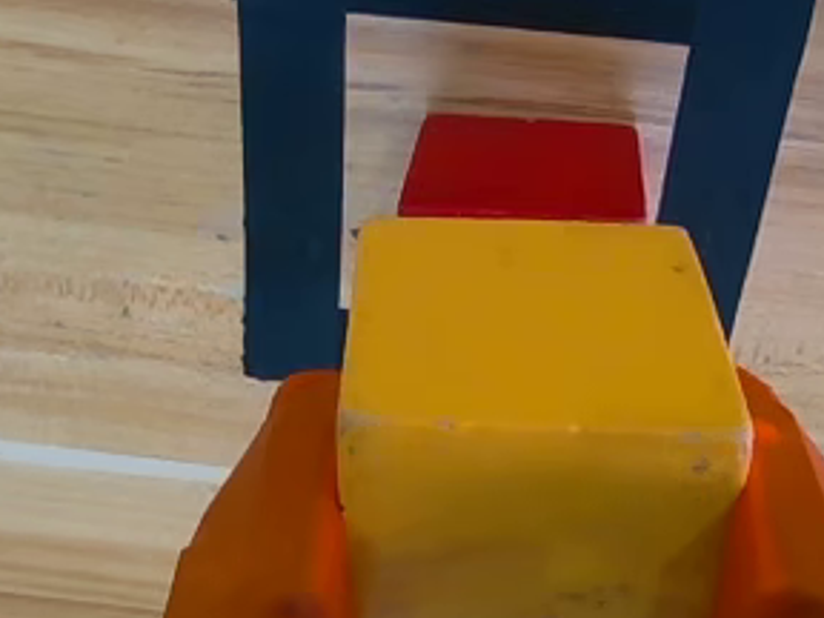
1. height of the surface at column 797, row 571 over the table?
118 mm
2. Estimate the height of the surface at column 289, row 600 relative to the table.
125 mm
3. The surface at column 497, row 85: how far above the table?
0 mm
